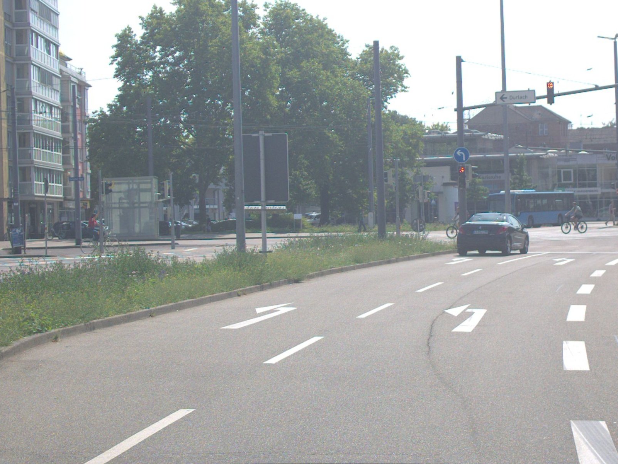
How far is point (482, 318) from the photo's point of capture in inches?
741

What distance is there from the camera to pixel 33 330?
14788 mm

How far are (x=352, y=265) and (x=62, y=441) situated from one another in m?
23.4

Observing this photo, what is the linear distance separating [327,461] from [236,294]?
588 inches

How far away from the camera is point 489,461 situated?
27.0 ft

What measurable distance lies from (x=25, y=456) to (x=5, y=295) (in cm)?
903

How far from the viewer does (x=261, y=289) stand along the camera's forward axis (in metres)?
24.6

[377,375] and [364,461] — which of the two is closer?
[364,461]

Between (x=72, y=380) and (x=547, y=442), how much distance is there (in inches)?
194

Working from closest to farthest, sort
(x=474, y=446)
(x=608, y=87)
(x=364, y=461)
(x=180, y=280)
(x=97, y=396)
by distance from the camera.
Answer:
1. (x=364, y=461)
2. (x=474, y=446)
3. (x=97, y=396)
4. (x=180, y=280)
5. (x=608, y=87)

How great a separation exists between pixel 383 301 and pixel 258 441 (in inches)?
530

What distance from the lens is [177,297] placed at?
20459 millimetres

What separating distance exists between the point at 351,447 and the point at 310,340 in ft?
23.8

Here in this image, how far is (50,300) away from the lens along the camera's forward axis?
53.6ft

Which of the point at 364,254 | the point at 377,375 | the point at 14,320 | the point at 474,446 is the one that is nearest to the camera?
the point at 474,446

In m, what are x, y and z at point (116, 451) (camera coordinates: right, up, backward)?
(-1.23, -1.39, -8.46)

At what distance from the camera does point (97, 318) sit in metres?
17.1

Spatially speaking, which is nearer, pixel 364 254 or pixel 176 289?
pixel 176 289

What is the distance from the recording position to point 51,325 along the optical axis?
15.4 m

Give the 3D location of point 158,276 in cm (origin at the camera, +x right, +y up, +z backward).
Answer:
(-262, -77, -2312)

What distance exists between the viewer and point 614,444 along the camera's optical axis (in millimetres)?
8831

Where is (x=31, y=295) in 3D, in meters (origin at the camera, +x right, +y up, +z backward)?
(-3.40, -0.78, -16.29)
